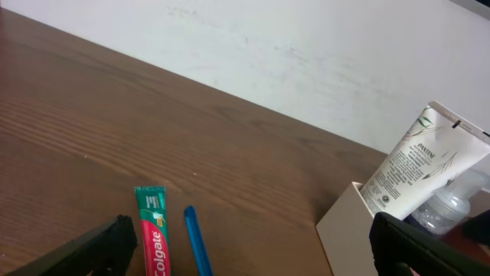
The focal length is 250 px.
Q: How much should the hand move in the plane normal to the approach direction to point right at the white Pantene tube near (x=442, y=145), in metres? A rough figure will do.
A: Aligning the claw with the white Pantene tube near (x=442, y=145) in the gripper's own frame takes 0.19 m right and 0.04 m down.
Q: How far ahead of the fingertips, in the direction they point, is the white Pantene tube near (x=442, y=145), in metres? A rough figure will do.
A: 0.15 m or so.
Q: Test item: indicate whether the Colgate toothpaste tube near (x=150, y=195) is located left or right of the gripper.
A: Left, judging by the image.
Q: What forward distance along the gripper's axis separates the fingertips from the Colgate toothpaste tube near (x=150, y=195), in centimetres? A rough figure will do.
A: 16 cm more.
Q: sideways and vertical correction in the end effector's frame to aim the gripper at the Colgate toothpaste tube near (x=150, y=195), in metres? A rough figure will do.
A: The gripper should go 0.11 m left and 0.11 m down.
